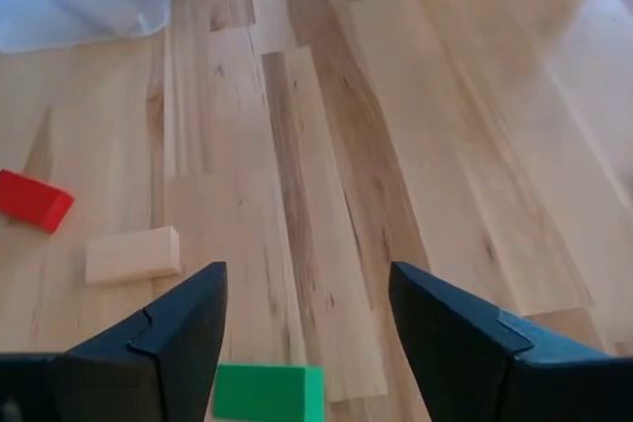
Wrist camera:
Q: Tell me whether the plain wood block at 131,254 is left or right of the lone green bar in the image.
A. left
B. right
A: A
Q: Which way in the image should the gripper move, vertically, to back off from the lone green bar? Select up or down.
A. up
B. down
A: A
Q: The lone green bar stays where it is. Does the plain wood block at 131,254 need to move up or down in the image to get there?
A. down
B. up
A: A
